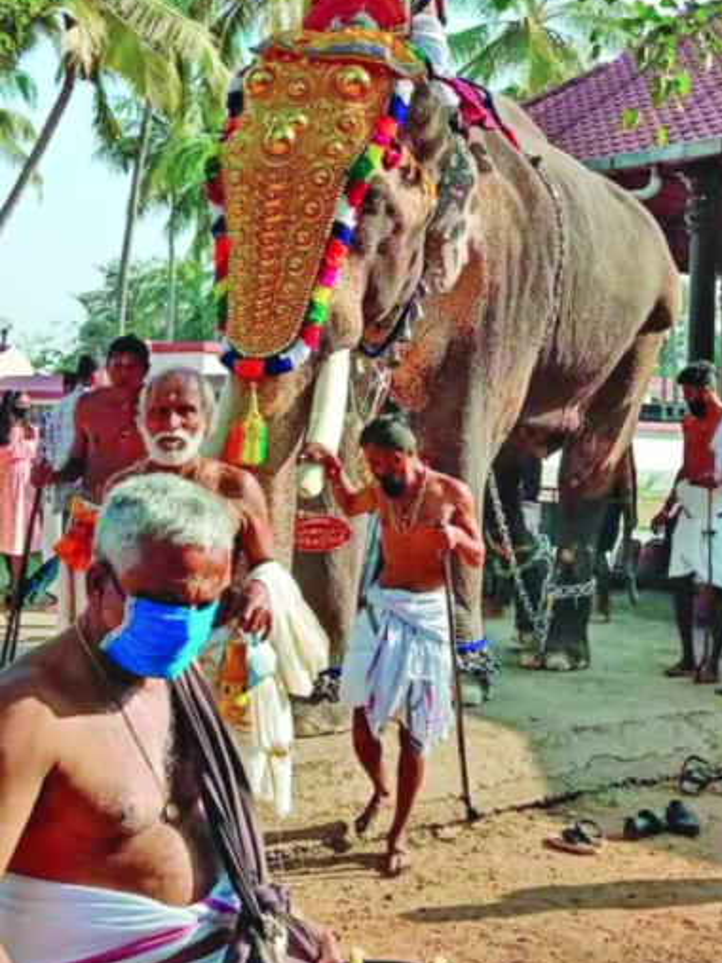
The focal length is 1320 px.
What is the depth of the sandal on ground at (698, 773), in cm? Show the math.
Edge pixels: (694, 755), (694, 796)
Real size ≈ 18.8 cm
Apparent size = 796 − 755 = 41 px
Depth = focal length × real size / apparent size = 1320 × 18.8 / 41 = 605.3 cm
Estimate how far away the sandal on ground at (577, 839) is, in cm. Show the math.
Edge pixels: (544, 839), (604, 839)
Real size ≈ 23.3 cm
Apparent size = 604 − 544 = 60 px
Depth = focal length × real size / apparent size = 1320 × 23.3 / 60 = 512.6 cm
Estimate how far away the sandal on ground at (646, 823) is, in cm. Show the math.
Edge pixels: (622, 827), (665, 827)
Real size ≈ 17.2 cm
Apparent size = 665 − 622 = 43 px
Depth = focal length × real size / apparent size = 1320 × 17.2 / 43 = 528.0 cm
